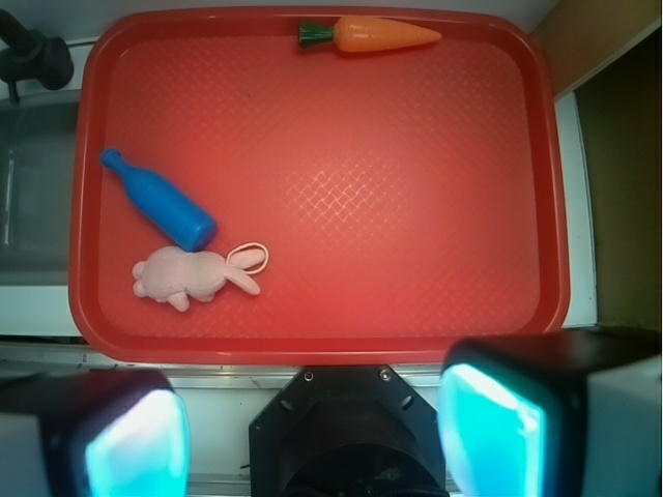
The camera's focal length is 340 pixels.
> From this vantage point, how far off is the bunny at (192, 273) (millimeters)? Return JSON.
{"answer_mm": 248}
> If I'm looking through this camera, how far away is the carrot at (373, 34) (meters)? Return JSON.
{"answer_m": 0.281}
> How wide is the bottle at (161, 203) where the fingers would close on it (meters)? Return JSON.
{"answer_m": 0.032}
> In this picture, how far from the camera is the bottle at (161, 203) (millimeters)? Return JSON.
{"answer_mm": 255}
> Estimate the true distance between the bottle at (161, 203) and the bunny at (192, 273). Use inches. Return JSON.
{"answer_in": 2.3}
